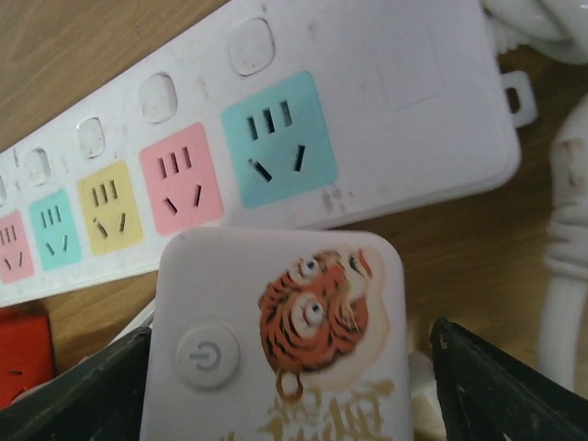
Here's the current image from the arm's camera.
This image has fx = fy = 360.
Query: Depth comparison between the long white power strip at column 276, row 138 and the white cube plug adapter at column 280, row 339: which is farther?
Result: The long white power strip
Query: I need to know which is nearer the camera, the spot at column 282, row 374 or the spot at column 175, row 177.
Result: The spot at column 282, row 374
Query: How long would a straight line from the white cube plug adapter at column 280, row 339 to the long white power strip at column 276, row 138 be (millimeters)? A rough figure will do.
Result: 61 mm
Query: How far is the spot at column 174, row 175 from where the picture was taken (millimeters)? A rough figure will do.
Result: 129 mm
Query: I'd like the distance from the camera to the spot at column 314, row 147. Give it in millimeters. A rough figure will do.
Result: 103 mm
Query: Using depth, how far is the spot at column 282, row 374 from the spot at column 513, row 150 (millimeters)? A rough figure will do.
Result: 73 mm
